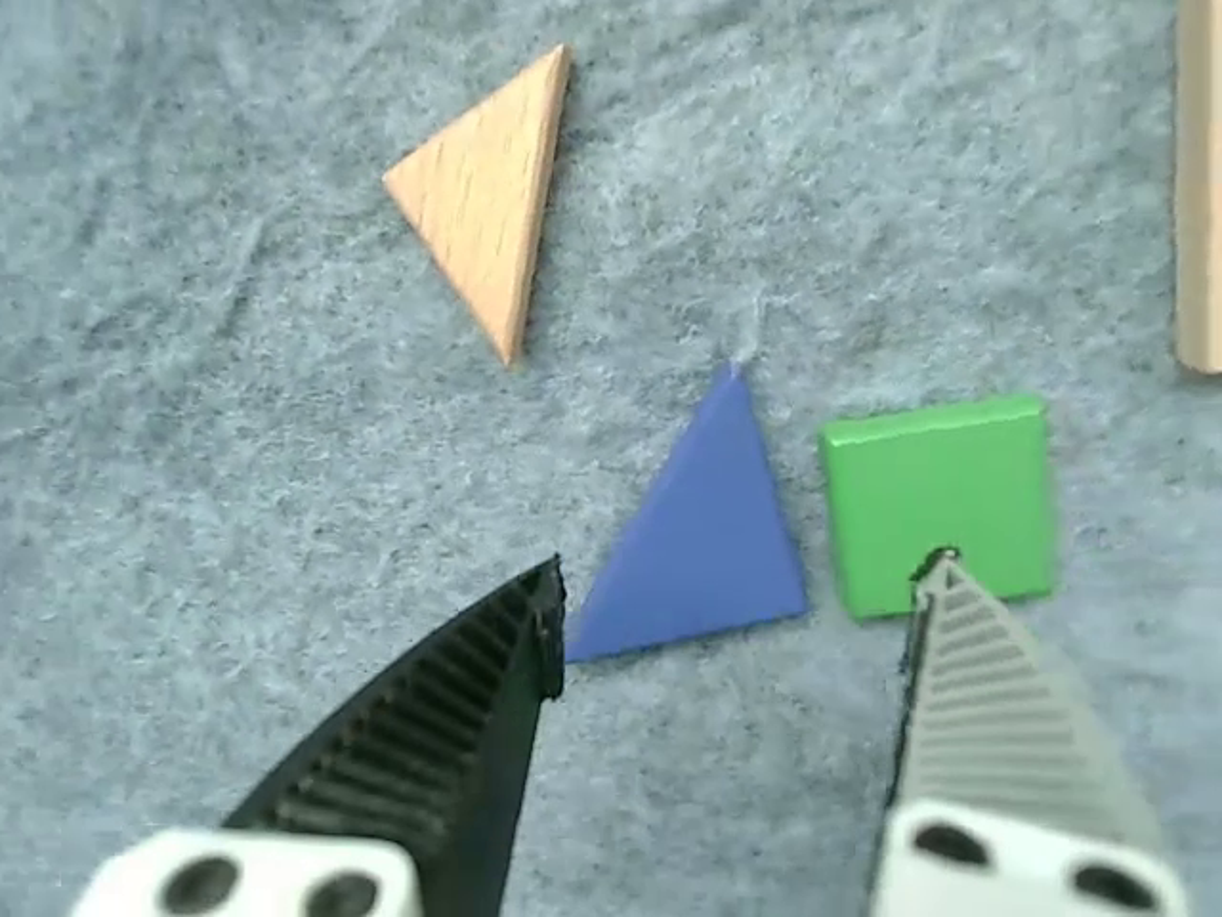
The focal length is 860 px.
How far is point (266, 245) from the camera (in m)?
0.144
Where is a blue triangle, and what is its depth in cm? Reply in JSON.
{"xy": [707, 562], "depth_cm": 15.1}
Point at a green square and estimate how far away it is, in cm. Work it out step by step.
Pixel: (951, 476)
Opposite edges: (831, 522), (1050, 491)
Span in pixels = √((1050 − 831)² + (522 − 491)²) = 221 px
True span ≈ 3.5 cm
Distance from the camera = focal length × true span ÷ span in pixels = 860 × 3.5 ÷ 221 = 13.6 cm
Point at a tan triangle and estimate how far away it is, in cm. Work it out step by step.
Pixel: (468, 190)
Opposite edges: (384, 179), (542, 206)
Span in pixels = √((542 − 384)² + (206 − 179)²) = 160 px
True span ≈ 2.5 cm
Distance from the camera = focal length × true span ÷ span in pixels = 860 × 2.5 ÷ 160 = 13.4 cm
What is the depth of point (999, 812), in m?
0.077
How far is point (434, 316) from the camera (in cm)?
14.5
